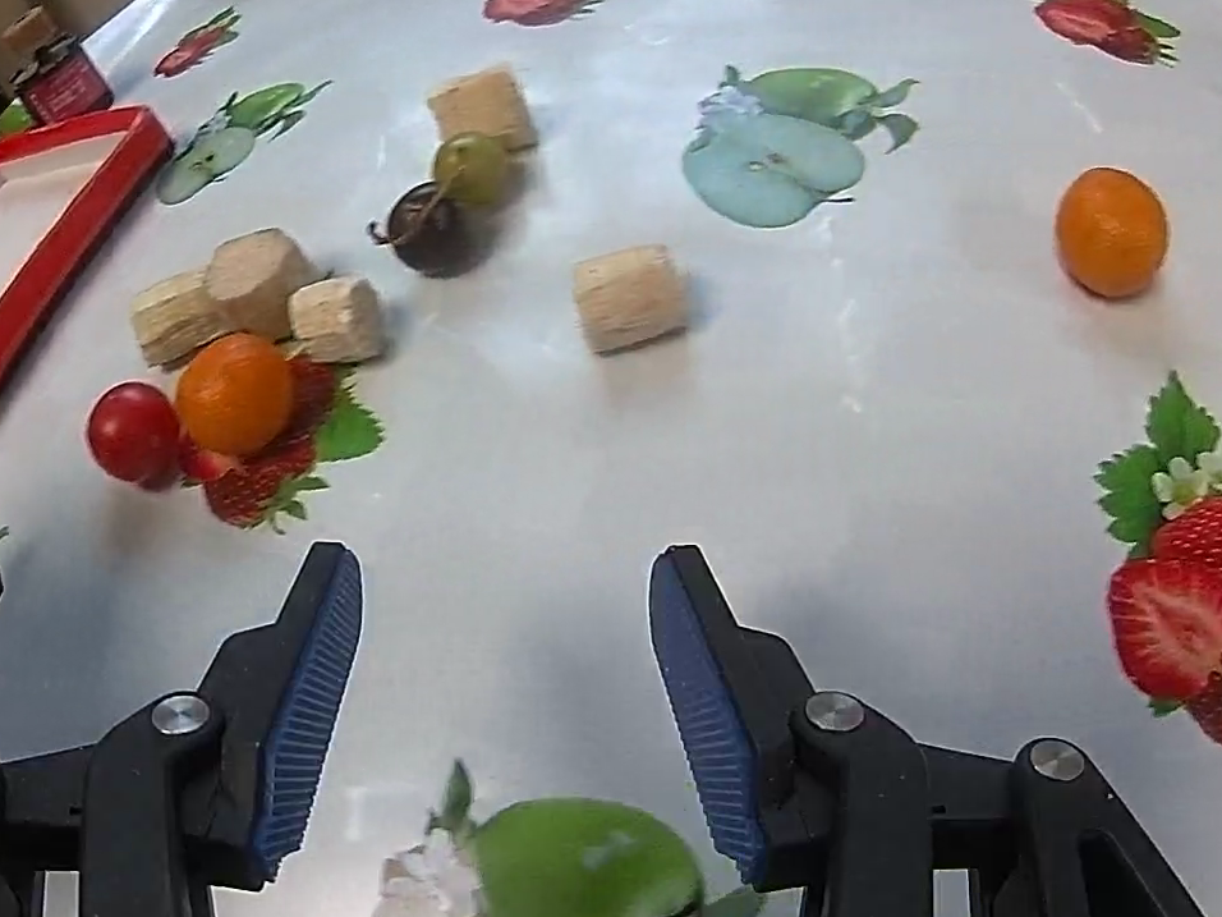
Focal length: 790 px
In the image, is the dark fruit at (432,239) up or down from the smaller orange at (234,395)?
Up.

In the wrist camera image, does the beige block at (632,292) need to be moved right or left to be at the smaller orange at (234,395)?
Left.

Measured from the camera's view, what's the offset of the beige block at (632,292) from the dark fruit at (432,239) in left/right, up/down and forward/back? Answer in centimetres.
5.4 cm right; 1.9 cm down; 3.8 cm back.

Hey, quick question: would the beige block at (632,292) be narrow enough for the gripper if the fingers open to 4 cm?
Yep.

